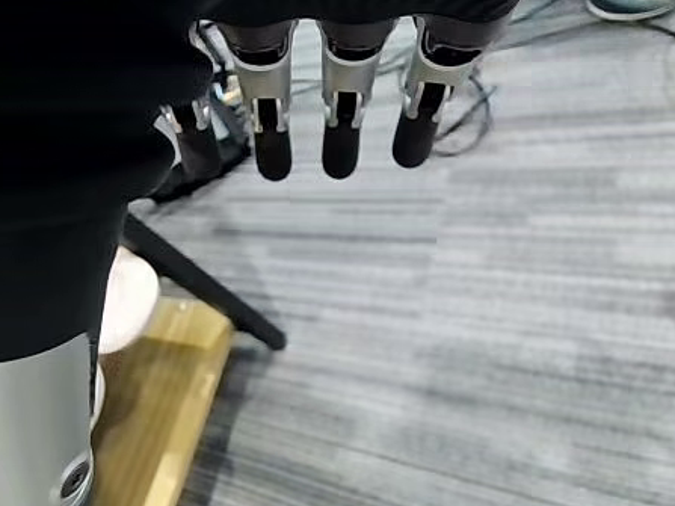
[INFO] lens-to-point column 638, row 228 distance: 653 mm.
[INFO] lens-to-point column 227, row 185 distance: 1013 mm.
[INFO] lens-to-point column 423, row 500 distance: 579 mm.
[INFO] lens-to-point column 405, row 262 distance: 752 mm.
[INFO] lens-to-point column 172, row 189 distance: 1061 mm.
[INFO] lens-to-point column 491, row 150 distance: 804 mm.
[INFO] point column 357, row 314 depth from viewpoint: 735 mm.
